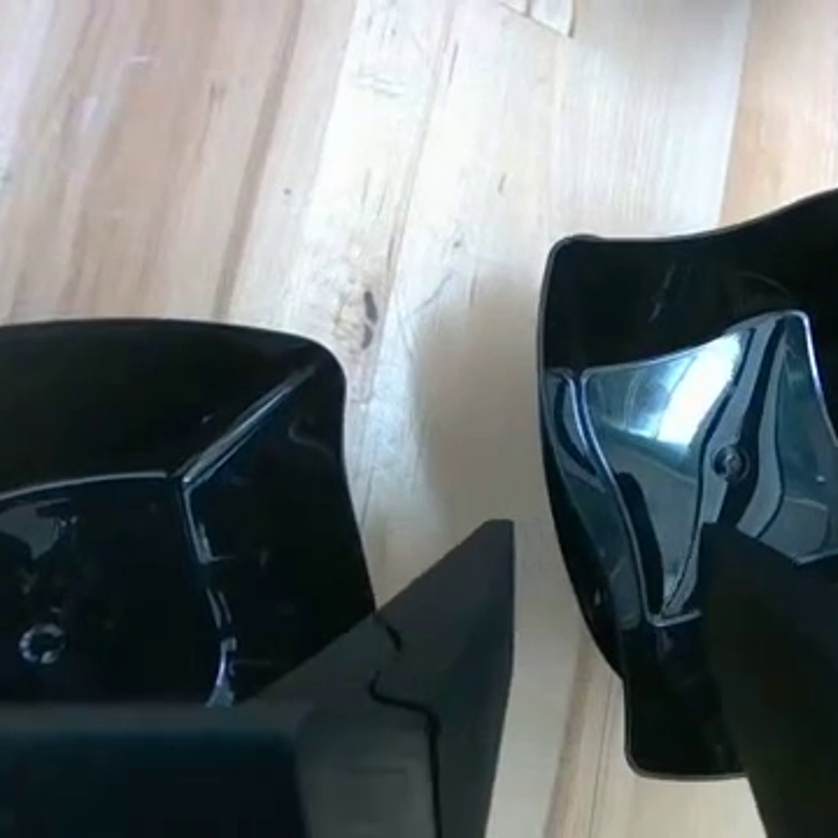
Question: What's the offset between my fingertips and the squarish plate @ (813,443), per axis of my own frame? I need it in centimeters. Number only. Positive means right and down and forward.
Answer: +3.8, -0.6, +2.7

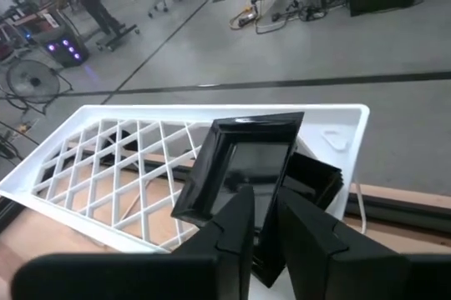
Question: What's the offset between my fingertips and the square black mini plate @ (248,162), per axis of my own frame? I need it in centimeters. Number only. Use signs: + is right and down and forward.
Answer: -0.6, -0.4, +2.5

